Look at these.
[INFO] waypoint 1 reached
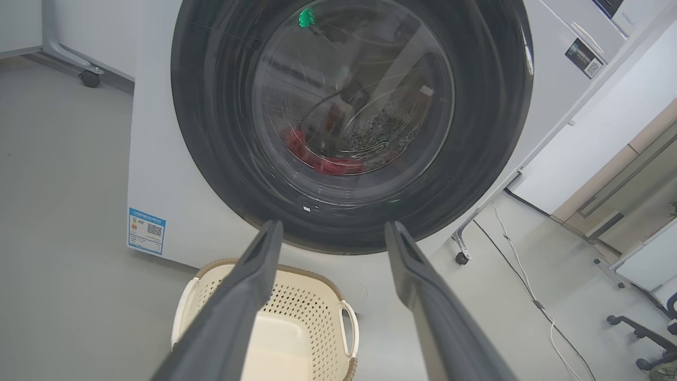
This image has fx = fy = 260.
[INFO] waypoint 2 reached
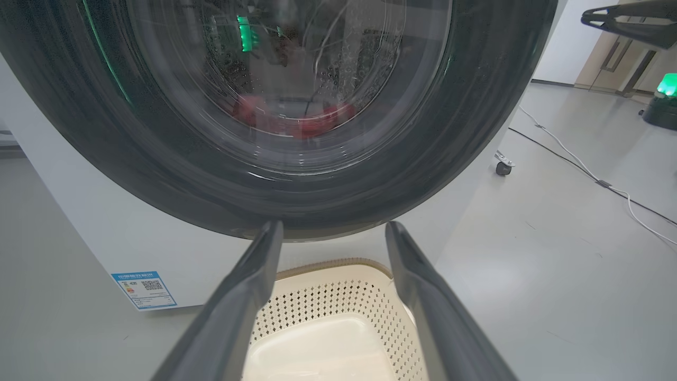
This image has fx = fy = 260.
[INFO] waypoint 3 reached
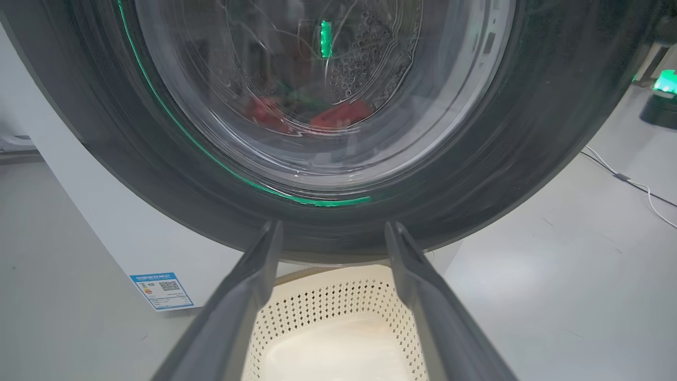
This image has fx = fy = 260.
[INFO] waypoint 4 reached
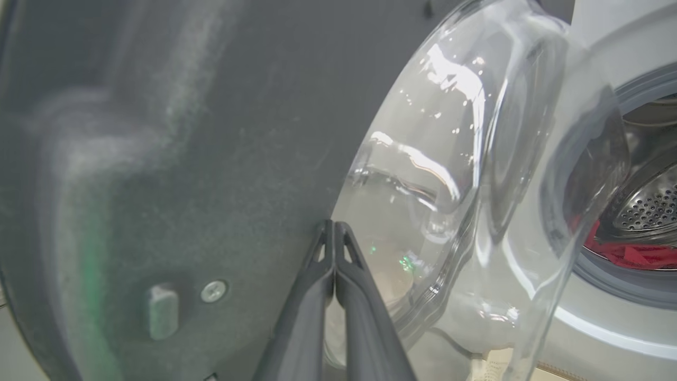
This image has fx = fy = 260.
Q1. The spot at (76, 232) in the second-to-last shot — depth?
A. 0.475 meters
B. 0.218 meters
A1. A. 0.475 meters

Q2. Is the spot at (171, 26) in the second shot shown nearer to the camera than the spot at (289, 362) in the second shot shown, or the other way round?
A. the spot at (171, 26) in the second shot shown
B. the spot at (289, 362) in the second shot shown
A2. A. the spot at (171, 26) in the second shot shown

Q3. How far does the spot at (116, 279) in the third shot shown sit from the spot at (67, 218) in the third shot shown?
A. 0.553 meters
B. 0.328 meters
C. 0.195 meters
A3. C. 0.195 meters

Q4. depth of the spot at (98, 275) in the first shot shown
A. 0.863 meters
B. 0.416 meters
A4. B. 0.416 meters

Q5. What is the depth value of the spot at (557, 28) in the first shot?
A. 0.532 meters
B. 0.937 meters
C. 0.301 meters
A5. C. 0.301 meters

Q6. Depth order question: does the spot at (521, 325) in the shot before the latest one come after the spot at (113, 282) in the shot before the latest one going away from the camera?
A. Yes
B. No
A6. A. Yes

